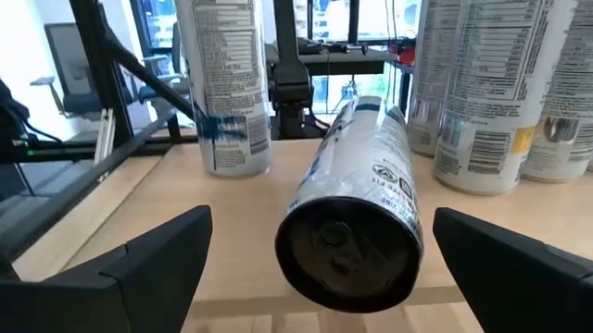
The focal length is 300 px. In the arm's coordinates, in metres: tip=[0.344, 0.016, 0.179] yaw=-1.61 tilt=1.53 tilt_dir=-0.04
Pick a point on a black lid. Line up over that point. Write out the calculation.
Black lid: pixel (348, 252)
Spot straight below the gripper: (331, 217)
Error right in the image ≈ 0.007 m
Error up in the image ≈ 0.000 m
Image right, in the arm's axes = (cos(yaw), sin(yaw)) = (cos(-1.61), sin(-1.61)) = (-0.039, -0.999)
Image up, in the arm's axes = (-sin(yaw), cos(yaw)) = (0.999, -0.039)
Move = error right · image right + error up · image up = 0.007 · (-0.039, -0.999) + 0.000 · (0.999, -0.039) = (0.000, -0.007) m
Goal = tip + move = (0.344, 0.016) + (0.000, -0.007) = (0.344, 0.009) m
Length of the move = √(0.000² + (-0.007)²) = 0.007 m
Lined up to begin with (within 0.02 m)? 0.007 < 0.02, so yes
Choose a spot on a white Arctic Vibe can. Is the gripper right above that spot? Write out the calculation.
White Arctic Vibe can: pixel (439, 15)
Spot straight below the gripper: (331, 217)
Error right in the image ≈ 0.091 m
Error up in the image ≈ 0.148 m
Image right, in the arm's axes = (cos(yaw), sin(yaw)) = (cos(-1.61), sin(-1.61)) = (-0.039, -0.999)
Image up, in the arm's axes = (-sin(yaw), cos(yaw)) = (0.999, -0.039)
Move = error right · image right + error up · image up = 0.091 · (-0.039, -0.999) + 0.148 · (0.999, -0.039) = (0.144, -0.097) m
Goal = tip + move = (0.344, 0.016) + (0.144, -0.097) = (0.488, -0.081) m
Length of the move = √(0.144² + (-0.097)²) = 0.174 m
Lined up (within 0.02 m)? 0.174 ≥ 0.02, so no
